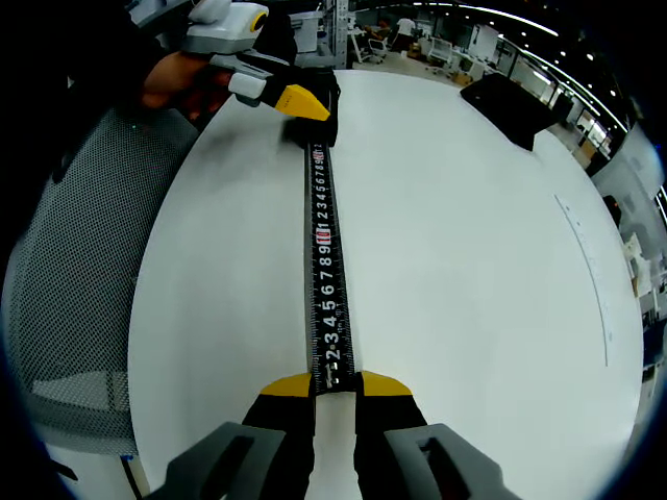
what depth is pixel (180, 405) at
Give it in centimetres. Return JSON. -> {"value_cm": 11}
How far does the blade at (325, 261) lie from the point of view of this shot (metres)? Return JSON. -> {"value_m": 0.15}
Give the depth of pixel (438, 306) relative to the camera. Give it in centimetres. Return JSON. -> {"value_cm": 14}
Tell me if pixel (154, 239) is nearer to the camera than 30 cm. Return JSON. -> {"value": true}
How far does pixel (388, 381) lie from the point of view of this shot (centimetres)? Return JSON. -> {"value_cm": 9}
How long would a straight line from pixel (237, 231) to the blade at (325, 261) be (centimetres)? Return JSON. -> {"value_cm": 9}
